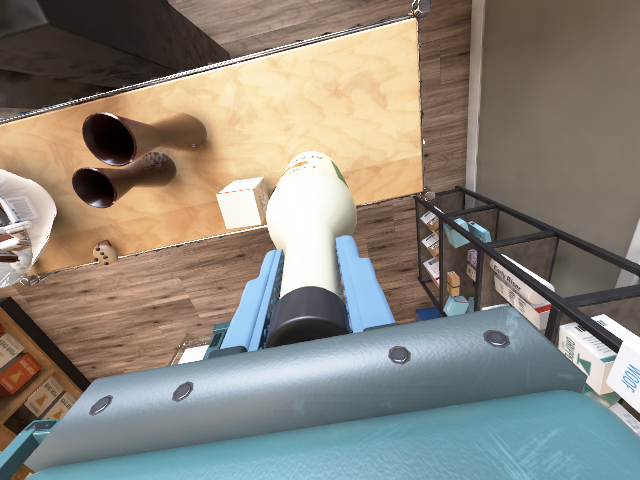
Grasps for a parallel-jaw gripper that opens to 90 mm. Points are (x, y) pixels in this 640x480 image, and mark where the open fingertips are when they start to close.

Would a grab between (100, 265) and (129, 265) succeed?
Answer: No

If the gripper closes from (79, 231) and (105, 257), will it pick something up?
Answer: No

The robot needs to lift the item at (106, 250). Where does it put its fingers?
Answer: [[95, 237], [118, 264]]

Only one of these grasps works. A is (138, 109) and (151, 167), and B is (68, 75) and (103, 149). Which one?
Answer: A

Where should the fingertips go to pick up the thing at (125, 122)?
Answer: [[117, 101], [143, 170]]

